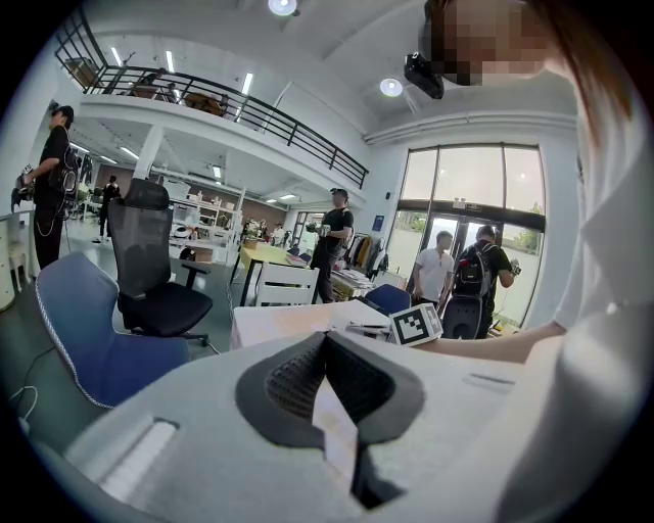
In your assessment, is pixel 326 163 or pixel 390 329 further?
pixel 326 163

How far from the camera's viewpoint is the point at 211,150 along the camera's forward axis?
2.93 meters

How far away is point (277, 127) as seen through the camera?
9.369 feet

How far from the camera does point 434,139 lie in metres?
3.05

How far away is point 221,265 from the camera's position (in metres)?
3.14

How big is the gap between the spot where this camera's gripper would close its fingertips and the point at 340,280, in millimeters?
3216

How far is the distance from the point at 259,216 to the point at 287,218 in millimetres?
1348

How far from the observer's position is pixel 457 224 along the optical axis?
2.84 metres

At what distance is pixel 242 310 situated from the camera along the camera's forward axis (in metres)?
0.50

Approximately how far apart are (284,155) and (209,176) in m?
4.23

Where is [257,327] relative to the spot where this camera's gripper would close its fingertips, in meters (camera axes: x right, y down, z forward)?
(-0.222, 0.164, 0.326)

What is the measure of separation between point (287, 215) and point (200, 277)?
5489mm

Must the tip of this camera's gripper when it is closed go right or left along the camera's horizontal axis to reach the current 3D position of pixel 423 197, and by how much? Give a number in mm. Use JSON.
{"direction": "right", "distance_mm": 2556}

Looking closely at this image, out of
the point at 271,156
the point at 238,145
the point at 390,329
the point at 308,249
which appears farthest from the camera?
the point at 308,249

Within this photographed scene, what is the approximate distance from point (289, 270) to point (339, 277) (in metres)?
2.57

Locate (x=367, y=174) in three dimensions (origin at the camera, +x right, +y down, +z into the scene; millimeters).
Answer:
(1420, -2861, 4802)

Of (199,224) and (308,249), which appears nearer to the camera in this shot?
(199,224)

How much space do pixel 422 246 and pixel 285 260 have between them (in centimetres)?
330.2

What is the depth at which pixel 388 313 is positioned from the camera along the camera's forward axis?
1155 mm

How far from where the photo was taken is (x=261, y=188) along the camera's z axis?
577.5 centimetres

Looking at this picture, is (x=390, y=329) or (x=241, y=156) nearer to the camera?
(x=390, y=329)

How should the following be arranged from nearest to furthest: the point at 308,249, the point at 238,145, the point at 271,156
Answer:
the point at 238,145 < the point at 271,156 < the point at 308,249

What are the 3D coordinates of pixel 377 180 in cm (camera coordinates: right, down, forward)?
(164.0, -246.0, 445.7)

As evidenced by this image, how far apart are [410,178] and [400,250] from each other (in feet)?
7.14

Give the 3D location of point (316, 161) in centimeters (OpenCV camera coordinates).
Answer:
(-22.7, -231.9, 337.5)

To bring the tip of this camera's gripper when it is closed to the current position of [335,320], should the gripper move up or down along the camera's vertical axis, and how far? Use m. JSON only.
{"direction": "down", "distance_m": 0.110}

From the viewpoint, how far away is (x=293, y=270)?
0.92 metres
